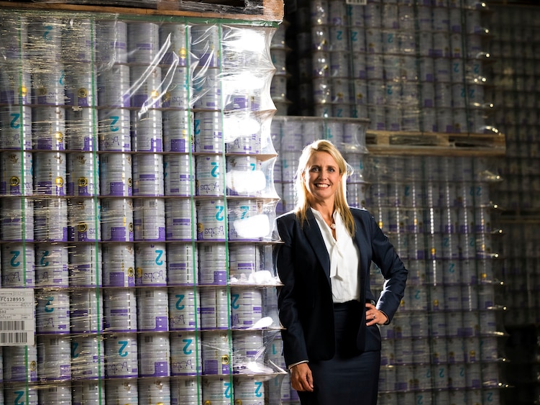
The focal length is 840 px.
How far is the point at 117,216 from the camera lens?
5.05m

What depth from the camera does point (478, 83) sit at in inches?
339

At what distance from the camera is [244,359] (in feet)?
16.9

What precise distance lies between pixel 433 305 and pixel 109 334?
13.2ft

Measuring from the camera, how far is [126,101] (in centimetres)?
516

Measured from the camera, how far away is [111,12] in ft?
17.0

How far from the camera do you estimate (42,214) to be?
4969mm

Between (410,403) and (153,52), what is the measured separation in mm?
4385

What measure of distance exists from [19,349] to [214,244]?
130 centimetres

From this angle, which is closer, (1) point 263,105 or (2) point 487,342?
(1) point 263,105

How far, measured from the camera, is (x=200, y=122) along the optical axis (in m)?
5.25

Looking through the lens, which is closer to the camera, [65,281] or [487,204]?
[65,281]

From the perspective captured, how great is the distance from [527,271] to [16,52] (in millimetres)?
6691

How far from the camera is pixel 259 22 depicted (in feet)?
18.0

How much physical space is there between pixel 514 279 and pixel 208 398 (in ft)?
18.5

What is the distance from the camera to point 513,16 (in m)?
10.1

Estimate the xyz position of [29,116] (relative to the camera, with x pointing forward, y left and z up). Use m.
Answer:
(5.04, 1.45, 0.52)

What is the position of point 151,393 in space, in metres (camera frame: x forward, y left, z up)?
(5.00, 0.71, -1.14)

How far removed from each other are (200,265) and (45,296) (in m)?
0.94

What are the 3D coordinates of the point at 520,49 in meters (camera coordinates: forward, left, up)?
(10.10, -3.01, 1.83)

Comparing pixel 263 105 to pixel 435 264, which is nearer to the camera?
pixel 263 105
